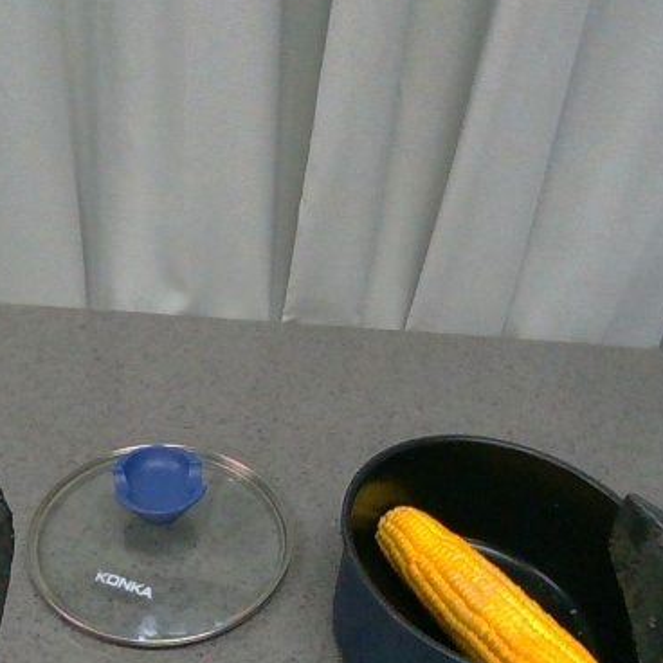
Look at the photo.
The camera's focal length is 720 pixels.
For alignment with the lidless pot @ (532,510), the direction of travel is right.
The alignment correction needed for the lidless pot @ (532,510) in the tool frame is 171 millimetres right and 222 millimetres down.
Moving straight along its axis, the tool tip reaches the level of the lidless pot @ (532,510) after 267 millimetres.
